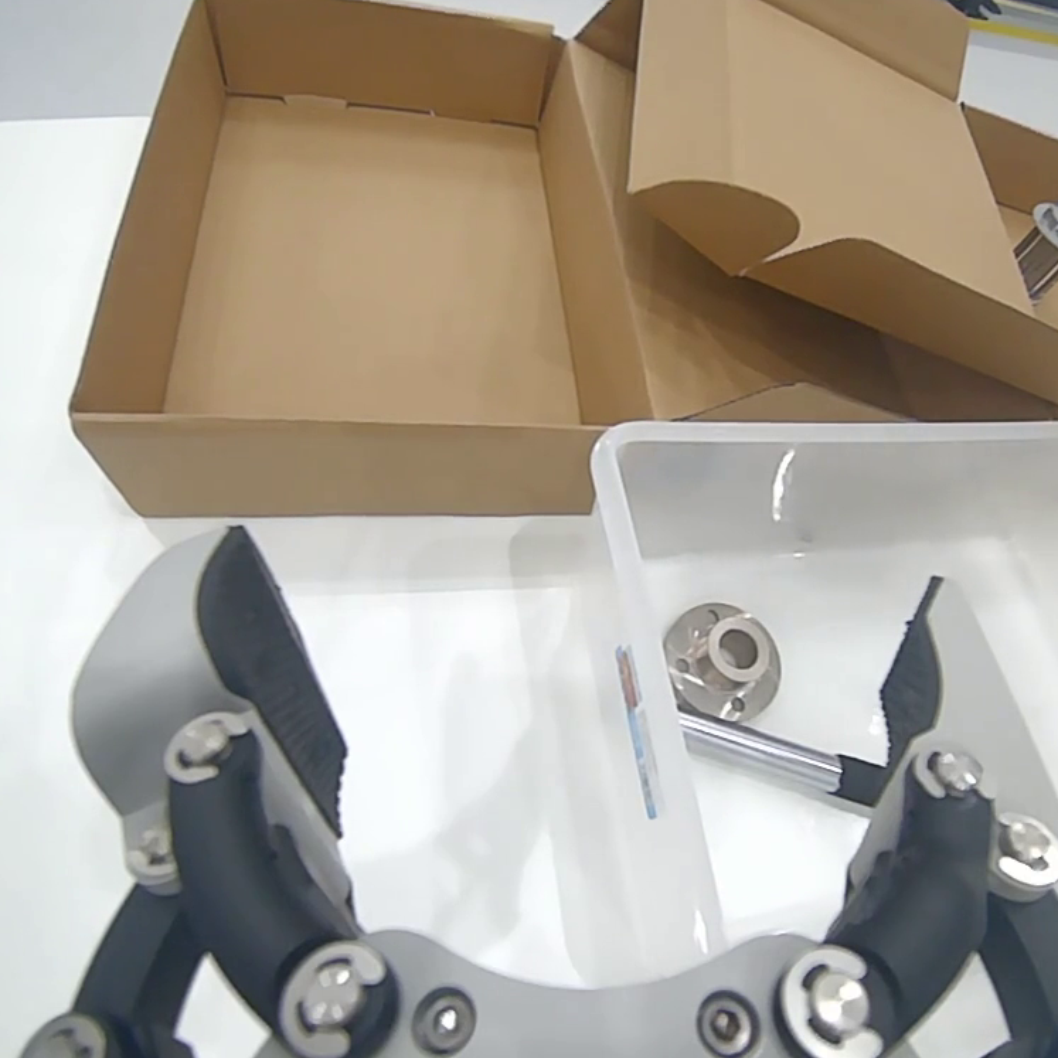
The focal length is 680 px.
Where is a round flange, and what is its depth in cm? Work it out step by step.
Location: (720, 655)
Edges: (708, 602), (738, 721)
Size in pixels = √((738 - 708)² + (721 - 602)²) = 123 px
Physical size ≈ 5.7 cm
Distance from the camera = focal length × physical size / size in pixels = 680 × 5.7 / 123 = 31.5 cm
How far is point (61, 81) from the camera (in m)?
1.238
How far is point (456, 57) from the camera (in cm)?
41.6
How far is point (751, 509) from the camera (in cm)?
31.7
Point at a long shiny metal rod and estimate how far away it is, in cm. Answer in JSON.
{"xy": [745, 748], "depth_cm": 30.1}
